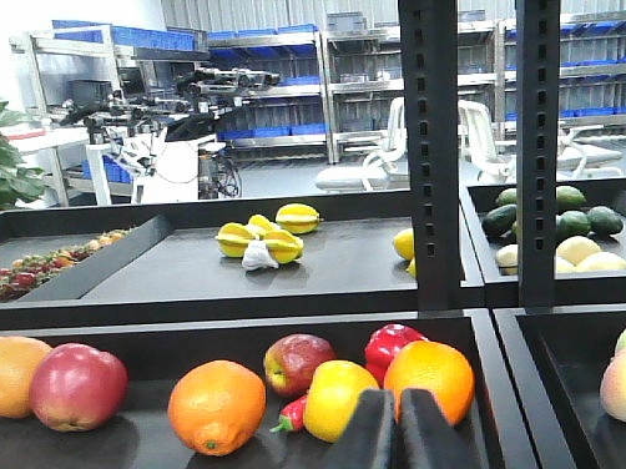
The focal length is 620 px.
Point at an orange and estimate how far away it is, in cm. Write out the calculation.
Pixel: (216, 406)
Edges: (185, 374), (249, 438)
Size in pixels = √((249 − 185)² + (438 − 374)²) = 91 px
True size ≈ 9.0 cm
Distance from the camera = focal length × true size ÷ size in pixels = 620 × 9.0 ÷ 91 = 61.3 cm
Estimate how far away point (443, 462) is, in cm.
9.0
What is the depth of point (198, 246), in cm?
138.1
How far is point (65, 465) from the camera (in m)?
0.618
